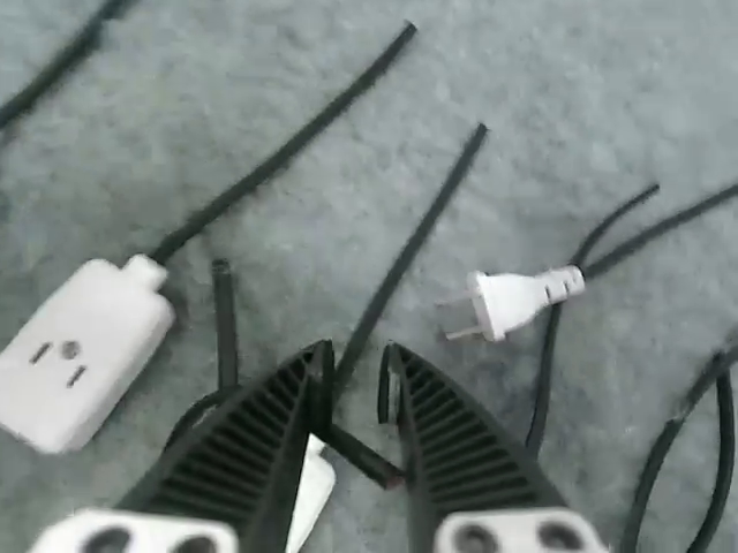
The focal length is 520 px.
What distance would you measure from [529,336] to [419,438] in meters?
0.11

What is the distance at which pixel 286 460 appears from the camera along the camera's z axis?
0.09 m

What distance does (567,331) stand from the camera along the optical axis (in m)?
0.20

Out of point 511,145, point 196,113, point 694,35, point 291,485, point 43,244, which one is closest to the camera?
point 291,485

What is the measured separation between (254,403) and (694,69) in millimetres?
260

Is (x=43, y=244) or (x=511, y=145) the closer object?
(x=43, y=244)

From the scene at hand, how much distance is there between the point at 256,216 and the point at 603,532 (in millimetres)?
165

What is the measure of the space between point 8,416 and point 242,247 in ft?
0.27

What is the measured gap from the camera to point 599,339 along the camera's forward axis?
0.20 meters

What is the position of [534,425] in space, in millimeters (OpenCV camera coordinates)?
(54, 52, 184)

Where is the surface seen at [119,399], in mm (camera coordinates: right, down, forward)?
(-78, 37, 156)

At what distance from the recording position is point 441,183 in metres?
0.21

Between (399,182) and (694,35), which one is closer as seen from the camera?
(399,182)

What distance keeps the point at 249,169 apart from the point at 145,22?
0.07 m

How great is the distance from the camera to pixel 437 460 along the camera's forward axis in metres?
0.09

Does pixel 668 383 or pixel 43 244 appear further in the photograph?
pixel 668 383

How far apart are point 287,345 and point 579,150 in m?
0.15

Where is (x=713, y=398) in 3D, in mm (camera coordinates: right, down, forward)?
(129, 47, 202)

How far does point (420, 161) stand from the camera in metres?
0.21

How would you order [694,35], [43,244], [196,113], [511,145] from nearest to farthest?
[43,244], [196,113], [511,145], [694,35]

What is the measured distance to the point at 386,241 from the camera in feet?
0.64

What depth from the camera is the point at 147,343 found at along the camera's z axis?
0.15 meters

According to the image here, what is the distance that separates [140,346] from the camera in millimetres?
150
